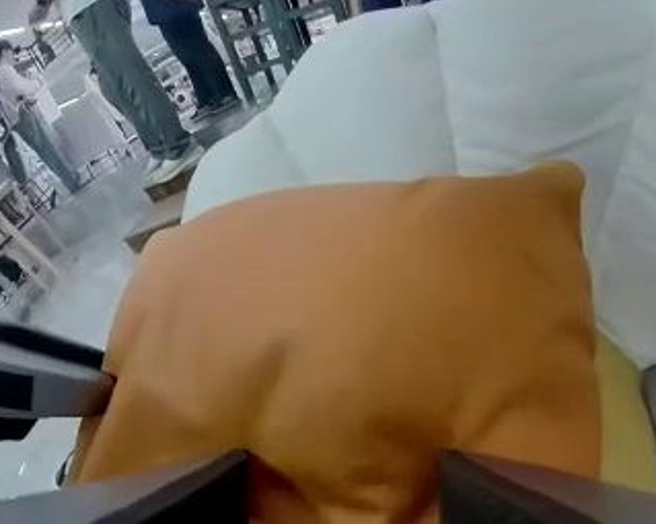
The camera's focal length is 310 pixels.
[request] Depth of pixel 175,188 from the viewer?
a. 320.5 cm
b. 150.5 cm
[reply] b.
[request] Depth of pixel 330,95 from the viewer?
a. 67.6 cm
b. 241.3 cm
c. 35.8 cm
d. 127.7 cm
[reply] c.
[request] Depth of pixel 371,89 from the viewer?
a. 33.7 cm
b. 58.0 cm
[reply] a.
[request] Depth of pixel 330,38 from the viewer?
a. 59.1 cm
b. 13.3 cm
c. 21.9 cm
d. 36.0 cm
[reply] d.
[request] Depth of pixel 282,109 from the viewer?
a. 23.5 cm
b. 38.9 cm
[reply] b.
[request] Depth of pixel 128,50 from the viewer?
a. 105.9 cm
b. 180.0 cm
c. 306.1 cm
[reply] a.
